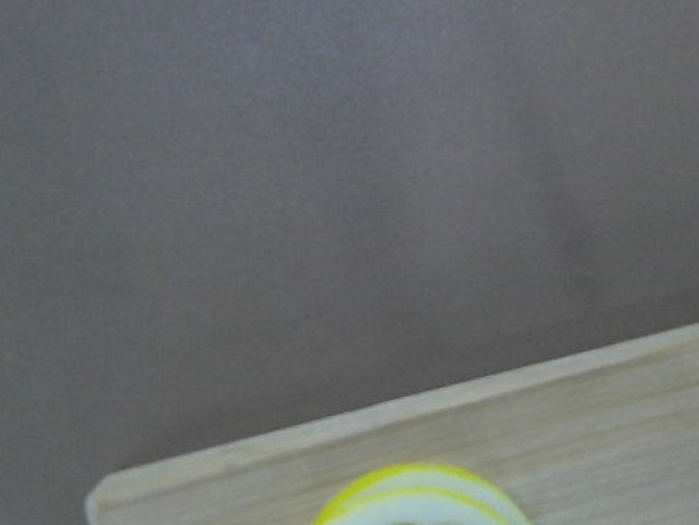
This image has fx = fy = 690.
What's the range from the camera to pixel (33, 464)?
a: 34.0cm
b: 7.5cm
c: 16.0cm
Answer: c
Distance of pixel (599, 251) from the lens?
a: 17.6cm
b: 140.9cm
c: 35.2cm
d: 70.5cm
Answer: a
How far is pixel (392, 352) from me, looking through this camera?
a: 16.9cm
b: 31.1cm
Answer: a
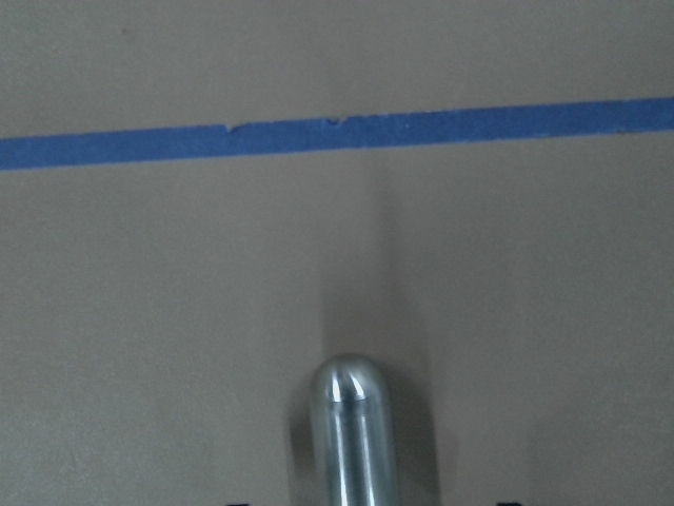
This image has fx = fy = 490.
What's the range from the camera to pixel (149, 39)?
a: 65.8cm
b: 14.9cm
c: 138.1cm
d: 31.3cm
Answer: b
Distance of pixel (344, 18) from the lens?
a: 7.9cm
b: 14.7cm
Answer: b
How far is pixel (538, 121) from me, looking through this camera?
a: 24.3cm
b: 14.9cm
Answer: b
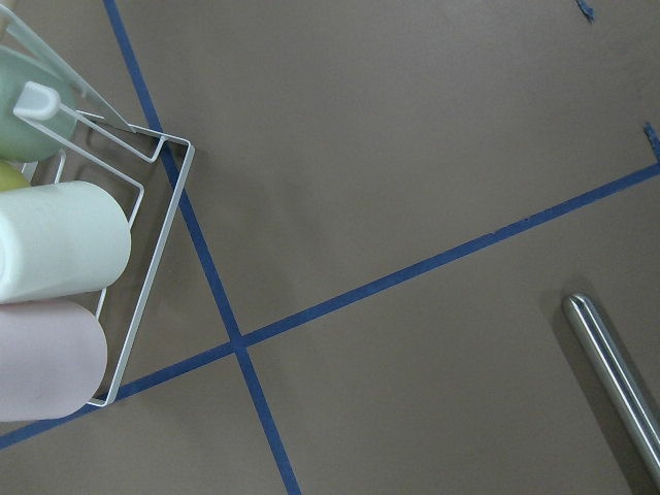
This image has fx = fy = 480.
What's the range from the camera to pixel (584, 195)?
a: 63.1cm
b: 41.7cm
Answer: b
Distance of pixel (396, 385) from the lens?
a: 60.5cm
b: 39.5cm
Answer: b
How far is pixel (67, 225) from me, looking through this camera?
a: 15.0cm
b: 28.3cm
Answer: b
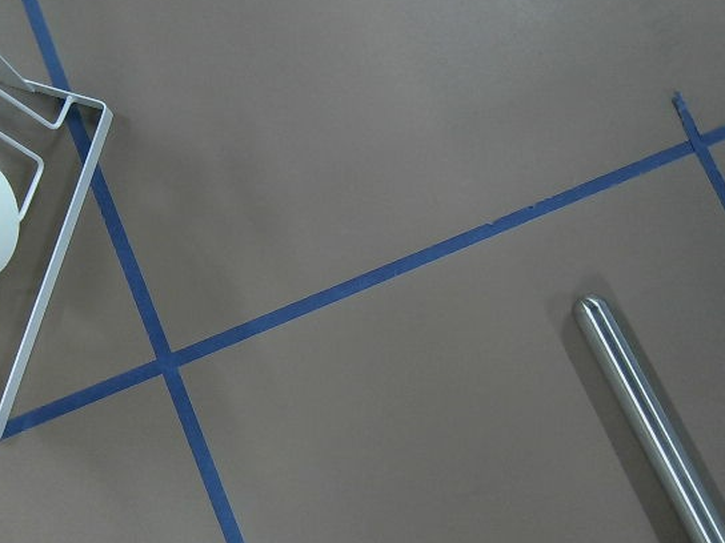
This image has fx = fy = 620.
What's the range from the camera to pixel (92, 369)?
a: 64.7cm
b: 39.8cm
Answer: b
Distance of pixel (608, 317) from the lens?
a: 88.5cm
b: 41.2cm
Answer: b
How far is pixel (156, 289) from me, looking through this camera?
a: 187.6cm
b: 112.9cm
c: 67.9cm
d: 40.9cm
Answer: d
